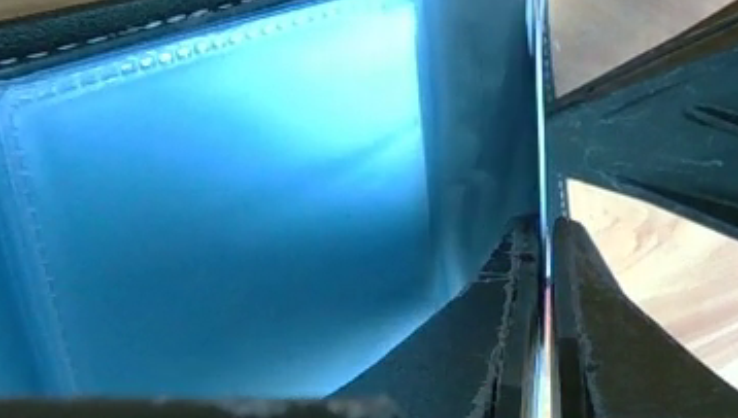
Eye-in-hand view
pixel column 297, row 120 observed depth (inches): 5.2
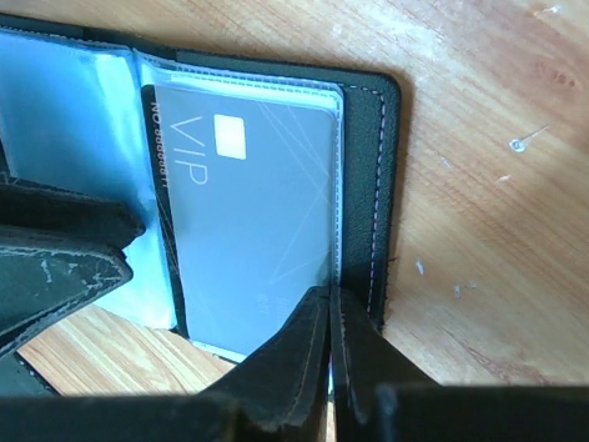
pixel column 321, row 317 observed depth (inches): 4.5
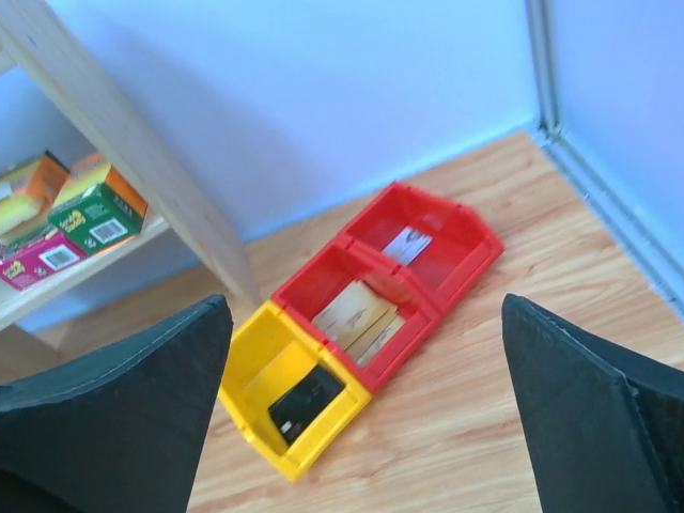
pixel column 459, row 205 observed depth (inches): 22.2
